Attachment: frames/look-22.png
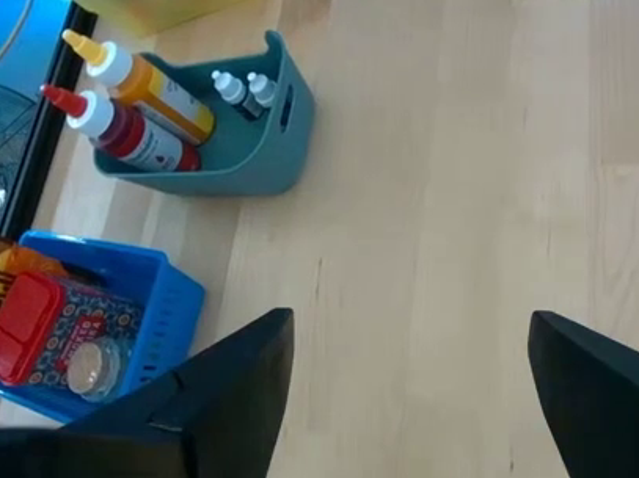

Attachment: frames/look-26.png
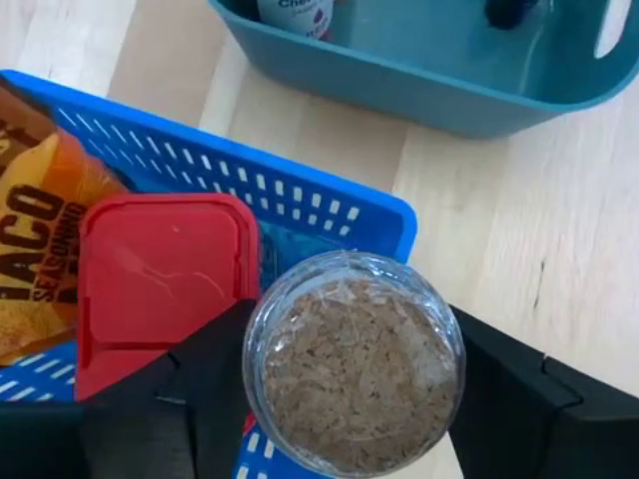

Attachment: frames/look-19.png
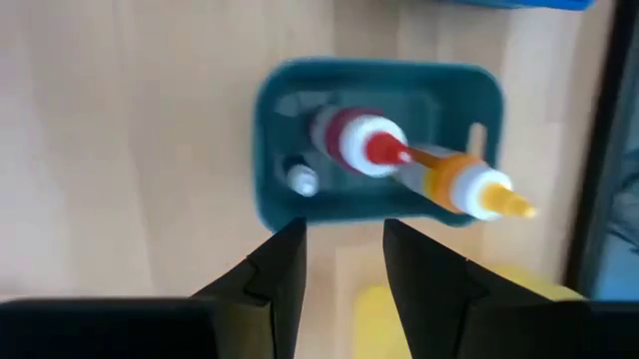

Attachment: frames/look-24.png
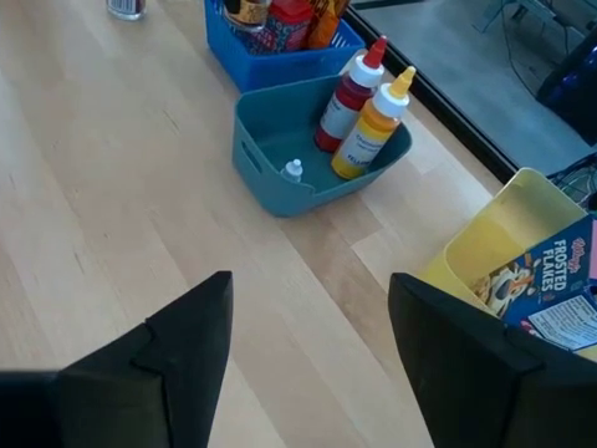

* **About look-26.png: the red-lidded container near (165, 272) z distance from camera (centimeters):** 10.4
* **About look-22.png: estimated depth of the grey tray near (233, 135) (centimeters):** 40.5
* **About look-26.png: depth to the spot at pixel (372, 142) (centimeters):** 20.0
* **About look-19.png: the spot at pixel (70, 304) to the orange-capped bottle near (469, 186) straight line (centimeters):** 17.0
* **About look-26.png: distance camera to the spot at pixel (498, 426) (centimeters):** 7.2
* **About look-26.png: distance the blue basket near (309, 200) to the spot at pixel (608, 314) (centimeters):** 14.7
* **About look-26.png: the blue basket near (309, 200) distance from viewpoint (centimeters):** 15.3
